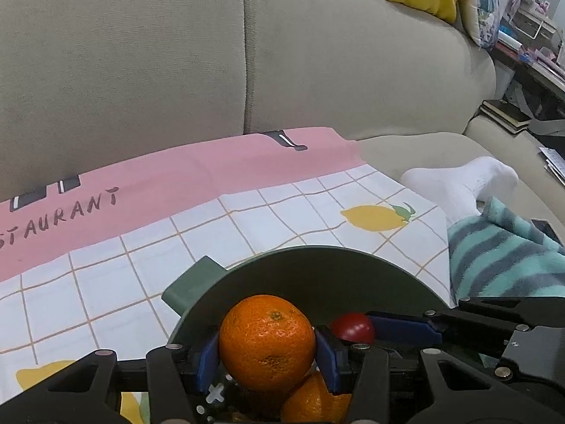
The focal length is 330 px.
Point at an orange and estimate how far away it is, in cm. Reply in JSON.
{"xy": [266, 337], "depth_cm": 12.6}
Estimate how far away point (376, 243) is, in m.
0.312
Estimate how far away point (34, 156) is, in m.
0.261
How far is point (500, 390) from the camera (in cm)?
6.3
